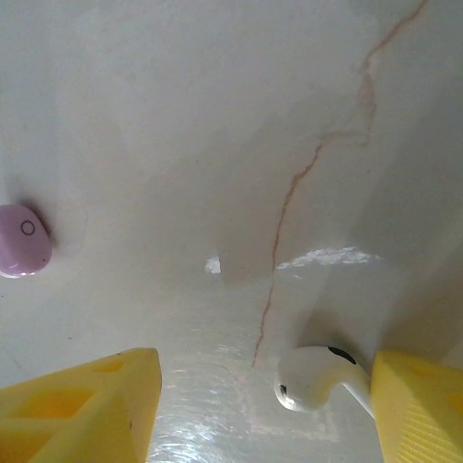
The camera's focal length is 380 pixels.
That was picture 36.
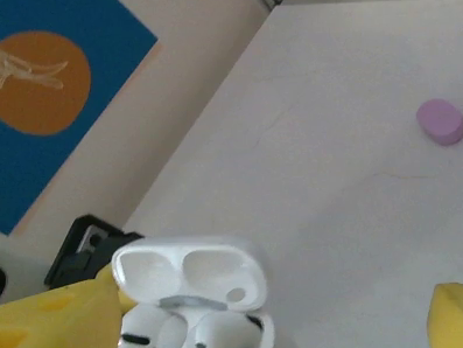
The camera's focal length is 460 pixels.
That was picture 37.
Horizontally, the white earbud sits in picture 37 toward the left.
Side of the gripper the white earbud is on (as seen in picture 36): right
